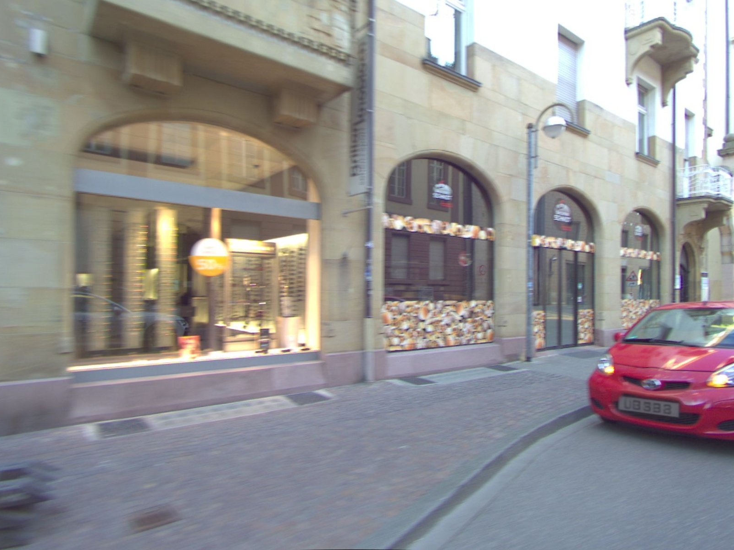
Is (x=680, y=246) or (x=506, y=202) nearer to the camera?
(x=506, y=202)

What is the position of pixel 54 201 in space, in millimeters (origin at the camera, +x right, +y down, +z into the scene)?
(-3169, -714, 4524)

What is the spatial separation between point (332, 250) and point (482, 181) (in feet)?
12.9

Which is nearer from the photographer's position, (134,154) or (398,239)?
(134,154)

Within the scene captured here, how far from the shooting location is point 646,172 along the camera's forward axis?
13456 mm

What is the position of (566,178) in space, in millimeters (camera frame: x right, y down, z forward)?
(4635, -2162, 10606)

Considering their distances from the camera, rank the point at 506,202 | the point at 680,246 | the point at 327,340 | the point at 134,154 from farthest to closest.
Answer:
the point at 680,246
the point at 506,202
the point at 134,154
the point at 327,340

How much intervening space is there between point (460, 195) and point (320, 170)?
6.36 meters

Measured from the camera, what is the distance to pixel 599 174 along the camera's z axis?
38.2ft

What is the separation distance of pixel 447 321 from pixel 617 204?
6.96 m

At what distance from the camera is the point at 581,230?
39.1 feet

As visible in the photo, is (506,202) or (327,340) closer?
(327,340)

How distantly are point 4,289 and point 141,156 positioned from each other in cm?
371

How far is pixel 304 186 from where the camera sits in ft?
23.1

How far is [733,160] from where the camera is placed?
65.9ft

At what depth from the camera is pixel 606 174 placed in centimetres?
1189

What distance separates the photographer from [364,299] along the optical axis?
22.5ft

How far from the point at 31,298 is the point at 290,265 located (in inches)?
166

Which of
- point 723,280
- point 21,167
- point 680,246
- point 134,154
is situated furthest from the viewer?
point 723,280

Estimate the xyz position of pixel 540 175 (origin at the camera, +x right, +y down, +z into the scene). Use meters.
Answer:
(3.80, -2.10, 9.99)

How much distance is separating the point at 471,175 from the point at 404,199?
3.74 metres

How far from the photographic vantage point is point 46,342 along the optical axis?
444cm

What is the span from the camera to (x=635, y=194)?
12898 millimetres
